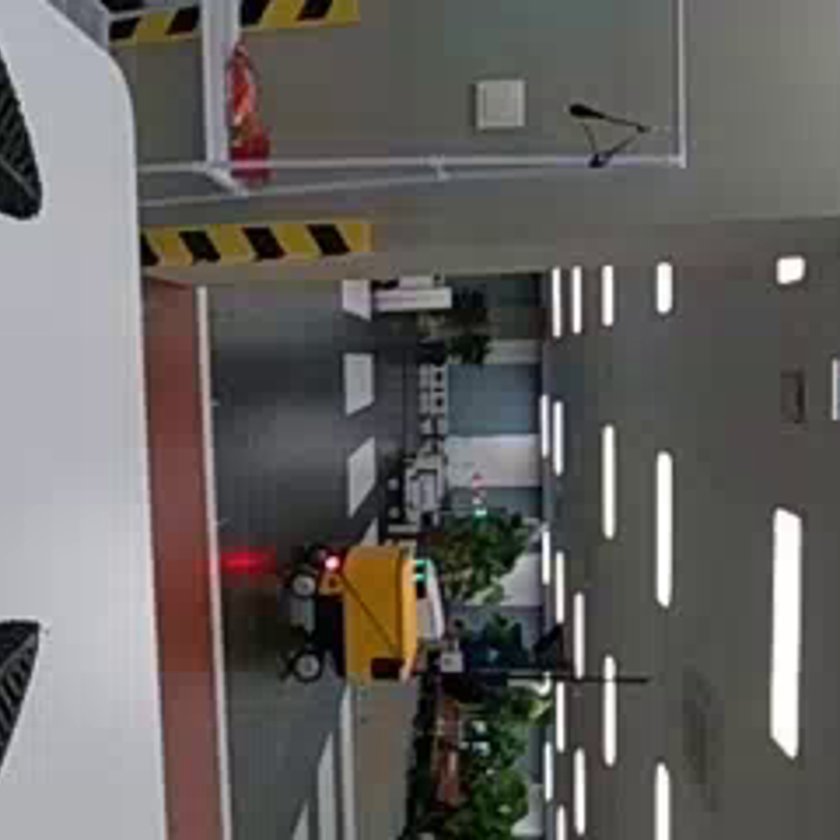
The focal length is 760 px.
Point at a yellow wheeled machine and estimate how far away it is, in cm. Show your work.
Pixel: (379, 614)
Edge pixels: (364, 547), (364, 684)
Apparent size = 684 - 547 = 137 px
Physical size ≈ 79.3 cm
Depth = focal length × physical size / apparent size = 760 × 79.3 / 137 = 439.9 cm
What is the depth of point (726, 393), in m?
4.870
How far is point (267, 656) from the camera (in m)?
4.216
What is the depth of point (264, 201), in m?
2.109
